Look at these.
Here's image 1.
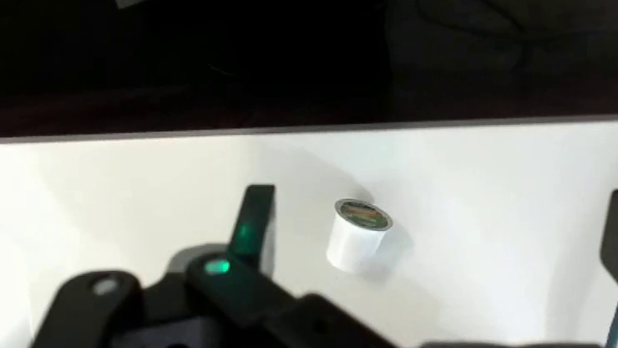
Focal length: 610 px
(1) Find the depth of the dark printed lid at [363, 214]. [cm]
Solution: 49.7
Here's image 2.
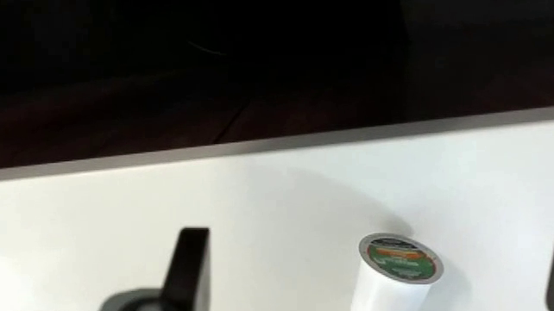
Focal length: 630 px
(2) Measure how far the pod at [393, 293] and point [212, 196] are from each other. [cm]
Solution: 12.3
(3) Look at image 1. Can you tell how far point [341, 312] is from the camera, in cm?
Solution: 9.6
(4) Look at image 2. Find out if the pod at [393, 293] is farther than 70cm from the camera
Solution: No
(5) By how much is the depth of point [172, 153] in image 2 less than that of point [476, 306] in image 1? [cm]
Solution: 13.3
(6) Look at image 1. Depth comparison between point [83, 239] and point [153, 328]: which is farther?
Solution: point [83, 239]
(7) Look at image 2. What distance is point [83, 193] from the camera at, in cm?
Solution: 39.4
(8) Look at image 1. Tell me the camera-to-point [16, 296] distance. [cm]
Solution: 71.3
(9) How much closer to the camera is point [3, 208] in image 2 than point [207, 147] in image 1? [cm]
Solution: 11.1
